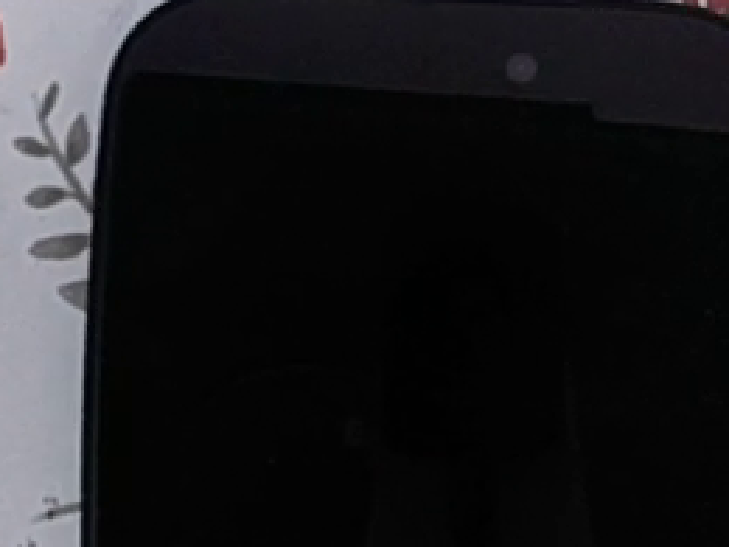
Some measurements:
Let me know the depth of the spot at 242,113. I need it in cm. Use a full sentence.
From the lens, the spot at 242,113 is about 9.2 cm away.
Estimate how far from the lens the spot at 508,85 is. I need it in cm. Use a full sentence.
From the viewpoint of this photo, the spot at 508,85 is 9.0 cm away.
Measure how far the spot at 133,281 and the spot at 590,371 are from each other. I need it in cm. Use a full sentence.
The actual distance between the spot at 133,281 and the spot at 590,371 is close to 4.5 cm.
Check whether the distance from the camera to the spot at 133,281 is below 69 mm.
No
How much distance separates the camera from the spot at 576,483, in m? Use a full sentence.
The range from the camera to the spot at 576,483 is 0.089 m.
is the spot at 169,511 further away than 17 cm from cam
No
